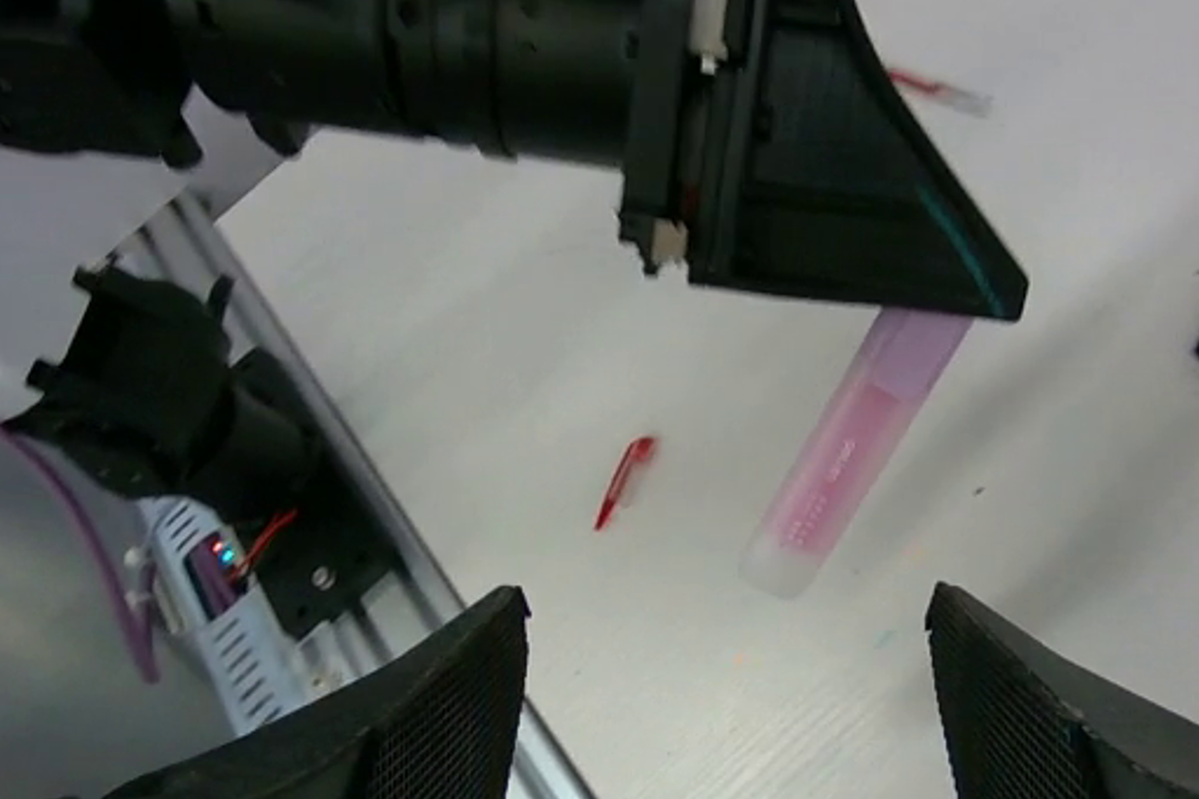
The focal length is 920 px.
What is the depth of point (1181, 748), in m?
0.083
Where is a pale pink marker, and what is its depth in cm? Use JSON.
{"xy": [907, 350], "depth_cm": 24.9}
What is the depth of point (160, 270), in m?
0.649
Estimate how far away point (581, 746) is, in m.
0.398
